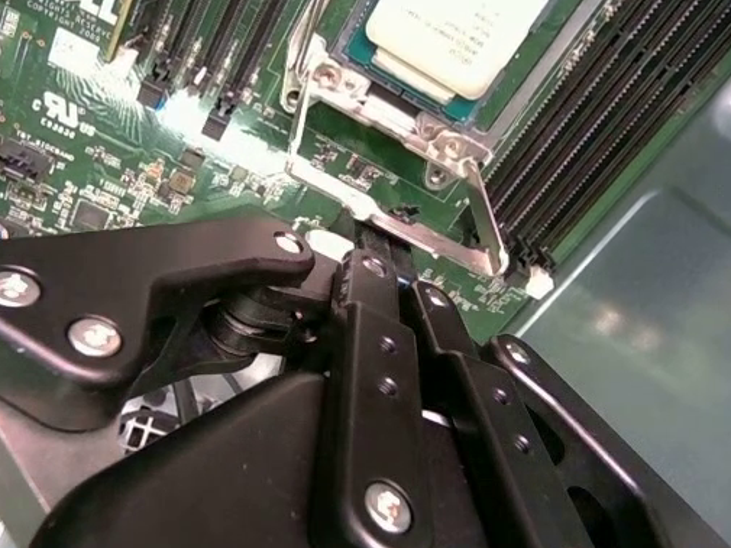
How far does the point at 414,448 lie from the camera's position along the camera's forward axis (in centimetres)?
7.5

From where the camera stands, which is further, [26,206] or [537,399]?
[26,206]

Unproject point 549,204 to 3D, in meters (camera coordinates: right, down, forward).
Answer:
(0.065, -0.025, 0.206)

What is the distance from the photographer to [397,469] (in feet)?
0.23

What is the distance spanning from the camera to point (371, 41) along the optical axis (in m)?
0.17

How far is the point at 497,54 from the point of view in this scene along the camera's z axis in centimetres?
17.2

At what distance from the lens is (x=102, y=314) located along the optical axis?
7.0 cm

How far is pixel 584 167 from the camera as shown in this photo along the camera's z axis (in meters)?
0.20

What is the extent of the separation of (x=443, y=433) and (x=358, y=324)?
22mm

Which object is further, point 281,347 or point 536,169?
point 536,169

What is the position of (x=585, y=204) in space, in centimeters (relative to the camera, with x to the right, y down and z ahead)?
(7.8, -2.5, 20.7)

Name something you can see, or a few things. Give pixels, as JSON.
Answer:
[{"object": "cpu cover", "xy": [330, 187]}, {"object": "thin silver locking lever", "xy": [487, 216]}]

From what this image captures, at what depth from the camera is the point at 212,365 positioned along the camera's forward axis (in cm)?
10.5

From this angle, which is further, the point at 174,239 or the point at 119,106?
the point at 119,106

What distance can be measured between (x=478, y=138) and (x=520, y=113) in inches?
0.61

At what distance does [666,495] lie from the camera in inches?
3.91

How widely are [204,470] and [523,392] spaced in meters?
0.07

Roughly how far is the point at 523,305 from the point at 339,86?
0.12m
